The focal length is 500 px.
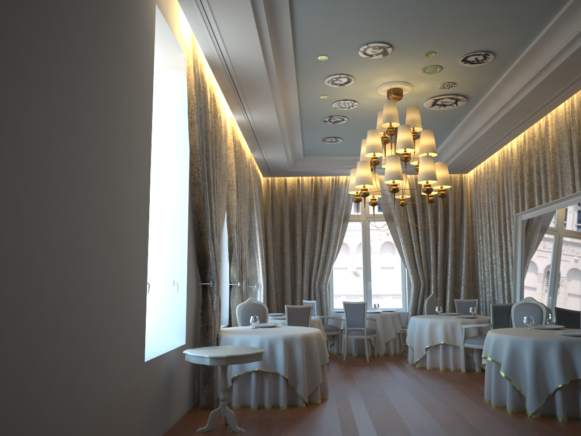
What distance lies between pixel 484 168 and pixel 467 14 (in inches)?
247

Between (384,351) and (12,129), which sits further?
(384,351)

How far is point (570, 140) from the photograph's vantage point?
7.48m

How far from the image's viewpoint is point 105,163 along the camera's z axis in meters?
3.55

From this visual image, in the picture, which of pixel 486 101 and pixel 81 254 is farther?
pixel 486 101

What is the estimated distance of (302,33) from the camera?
5.87 metres

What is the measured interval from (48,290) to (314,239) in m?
9.66

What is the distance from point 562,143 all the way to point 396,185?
10.2ft

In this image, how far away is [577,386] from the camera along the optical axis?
17.4 ft

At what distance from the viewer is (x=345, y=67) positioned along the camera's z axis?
6798 millimetres

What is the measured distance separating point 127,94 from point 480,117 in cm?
652

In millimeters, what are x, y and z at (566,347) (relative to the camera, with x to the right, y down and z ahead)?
(2934, 1378, 5348)

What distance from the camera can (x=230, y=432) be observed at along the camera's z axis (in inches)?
192

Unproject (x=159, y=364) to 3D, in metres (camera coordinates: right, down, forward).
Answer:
(-1.23, 1.37, 4.71)

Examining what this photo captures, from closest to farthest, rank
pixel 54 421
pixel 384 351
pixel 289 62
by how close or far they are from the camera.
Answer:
pixel 54 421 < pixel 289 62 < pixel 384 351

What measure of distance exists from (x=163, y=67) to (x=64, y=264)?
3803 millimetres

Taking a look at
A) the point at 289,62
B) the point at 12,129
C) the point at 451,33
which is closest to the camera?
the point at 12,129

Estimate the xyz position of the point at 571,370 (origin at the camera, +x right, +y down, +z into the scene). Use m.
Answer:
(2.97, 1.61, 5.31)

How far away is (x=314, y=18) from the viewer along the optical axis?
554 cm

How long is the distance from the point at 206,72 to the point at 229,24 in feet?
5.29

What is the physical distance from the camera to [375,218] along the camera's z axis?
495 inches

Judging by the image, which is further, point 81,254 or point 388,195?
point 388,195

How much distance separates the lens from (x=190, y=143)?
19.4 ft
